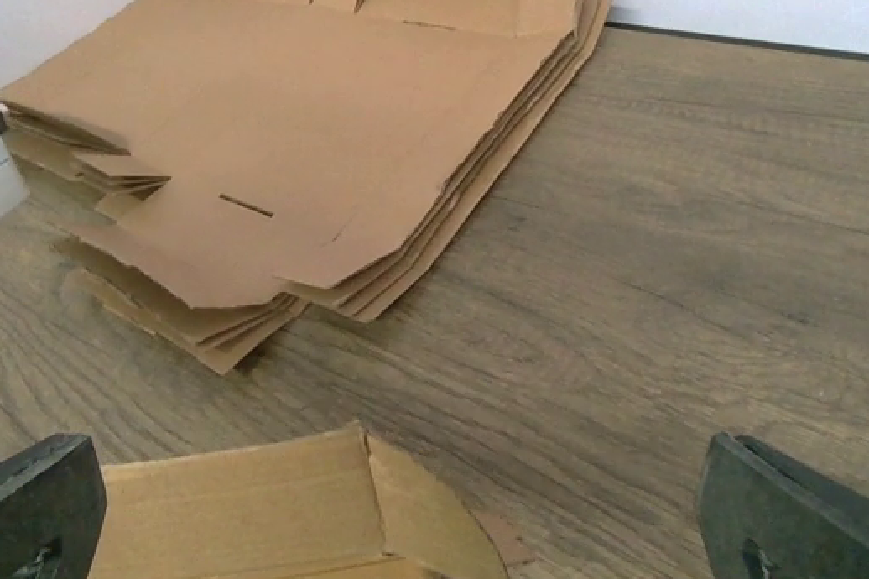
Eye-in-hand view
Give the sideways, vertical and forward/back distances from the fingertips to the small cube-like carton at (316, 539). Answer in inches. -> Left by 0.9 in, then down by 3.4 in, then forward by 2.4 in
